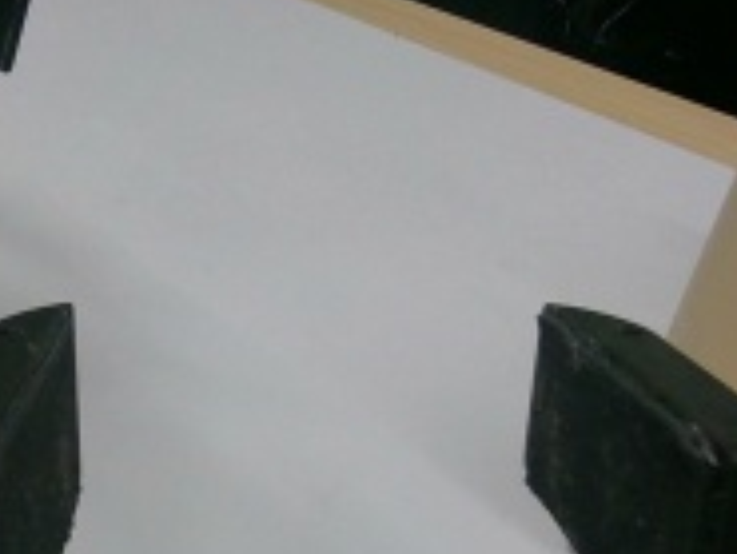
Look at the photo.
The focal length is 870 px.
**What's the depth of the spot at pixel <607, 49> in this frame? Report lengths in cm. Leave out the unit.**
204.2

**In this picture, how far from the camera is the spot at pixel <205, 157>? Report lengths in cm. Leave out the unit.**
37.7

**What's the distance from my viewpoint to the spot at pixel <432, 308>? Report lengths in cm. Leave out the unit.**
30.6

**Please compare the spot at pixel <320, 292> and the spot at pixel <607, 185> and say which is nearer to the camera.**
spot at pixel <320, 292>

**Work out how far the spot at pixel <292, 245> is from the camera's viewpoint. Report lengths in cm. Leave out the unit.**
32.9

**Depth reading at the spot at pixel <380, 460>? Report lengths in cm. Leave out the unit.**
24.6

